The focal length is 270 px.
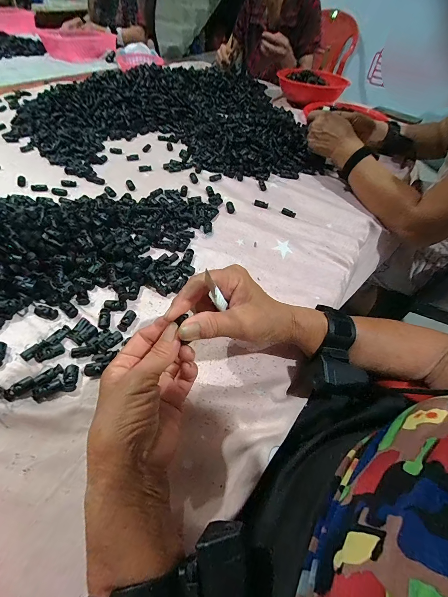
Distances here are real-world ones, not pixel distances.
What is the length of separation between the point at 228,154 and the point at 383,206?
33.8 centimetres

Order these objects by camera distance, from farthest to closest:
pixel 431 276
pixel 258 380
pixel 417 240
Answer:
pixel 431 276
pixel 417 240
pixel 258 380

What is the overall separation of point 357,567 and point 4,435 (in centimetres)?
30.2

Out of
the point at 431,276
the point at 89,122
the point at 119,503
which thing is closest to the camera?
the point at 119,503

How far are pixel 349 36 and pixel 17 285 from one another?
6.716 feet

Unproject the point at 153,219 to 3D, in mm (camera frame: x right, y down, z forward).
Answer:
(-120, -135, 468)

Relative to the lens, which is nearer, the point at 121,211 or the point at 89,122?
the point at 121,211

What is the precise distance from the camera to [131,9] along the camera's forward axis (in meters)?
1.195

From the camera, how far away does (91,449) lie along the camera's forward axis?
0.185m

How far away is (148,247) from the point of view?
433 mm

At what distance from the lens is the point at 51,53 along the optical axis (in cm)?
108.4

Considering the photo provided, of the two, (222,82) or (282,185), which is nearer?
(282,185)

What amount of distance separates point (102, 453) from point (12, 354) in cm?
20.8

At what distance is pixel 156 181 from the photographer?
56.3 cm

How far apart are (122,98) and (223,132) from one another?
0.294 meters

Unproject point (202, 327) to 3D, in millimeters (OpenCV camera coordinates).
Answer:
(-19, 25, 239)

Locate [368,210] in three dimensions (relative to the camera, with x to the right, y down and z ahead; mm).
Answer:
(283, -173, 538)

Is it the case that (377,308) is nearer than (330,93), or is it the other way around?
(377,308)

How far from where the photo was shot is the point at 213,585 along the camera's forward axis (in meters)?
0.177

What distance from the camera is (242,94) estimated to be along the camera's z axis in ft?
2.743

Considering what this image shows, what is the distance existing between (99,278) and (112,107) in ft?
1.852

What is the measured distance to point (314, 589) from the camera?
175 millimetres

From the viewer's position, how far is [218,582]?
7.03 inches
